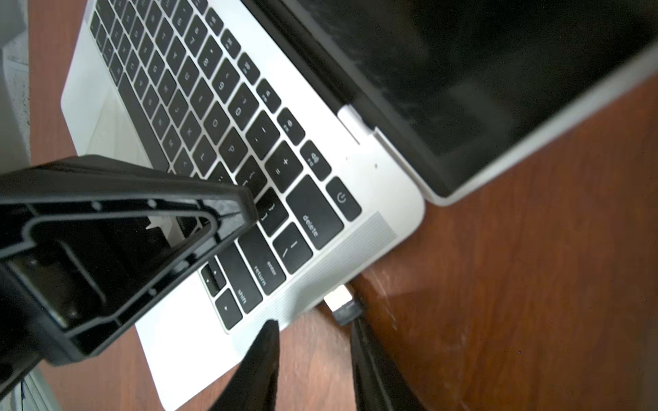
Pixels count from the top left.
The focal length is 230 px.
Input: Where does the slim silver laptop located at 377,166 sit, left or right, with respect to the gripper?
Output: right
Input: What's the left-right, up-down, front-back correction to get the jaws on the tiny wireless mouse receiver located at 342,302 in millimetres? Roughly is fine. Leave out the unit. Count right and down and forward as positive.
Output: (+8, -10, +6)
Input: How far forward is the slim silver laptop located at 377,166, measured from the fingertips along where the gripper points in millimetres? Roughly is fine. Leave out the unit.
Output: 21
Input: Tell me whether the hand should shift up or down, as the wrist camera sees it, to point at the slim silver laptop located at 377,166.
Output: up
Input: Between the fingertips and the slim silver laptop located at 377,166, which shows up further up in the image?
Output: the slim silver laptop located at 377,166
